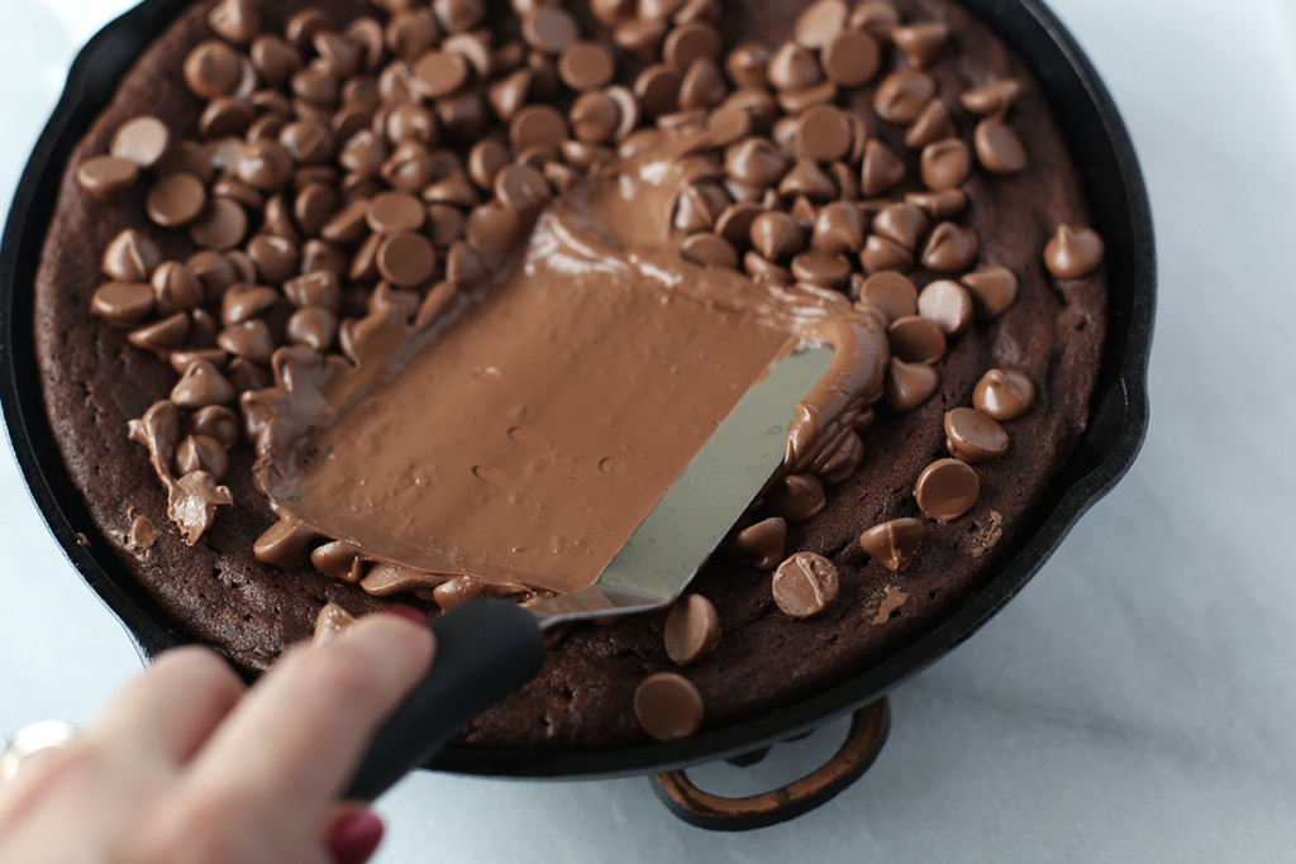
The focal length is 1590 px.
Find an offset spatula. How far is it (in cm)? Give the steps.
Position in the image: (622, 586)
Opposite edges: (344, 796), (830, 357)
Size in the image = sqrt((830 - 344)^2 + (796 - 357)^2) = 655 px
Real size ≈ 15.0 cm
Depth = focal length * real size / size in the image = 1590 * 15.0 / 655 = 36.4 cm
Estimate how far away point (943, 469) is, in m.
0.377
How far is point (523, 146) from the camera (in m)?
0.472
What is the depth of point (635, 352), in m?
0.425
